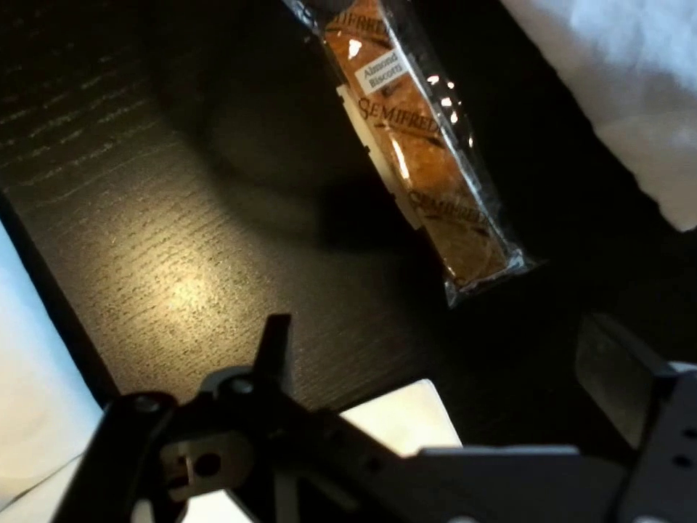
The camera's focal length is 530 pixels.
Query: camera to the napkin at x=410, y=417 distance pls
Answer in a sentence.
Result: It's roughly 26.3 cm from the lens.
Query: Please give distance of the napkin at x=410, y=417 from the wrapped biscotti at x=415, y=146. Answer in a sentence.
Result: I get 13.2 cm.
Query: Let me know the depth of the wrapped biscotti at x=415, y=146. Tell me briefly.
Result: Maybe 21.9 cm.
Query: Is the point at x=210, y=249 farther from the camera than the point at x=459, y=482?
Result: yes
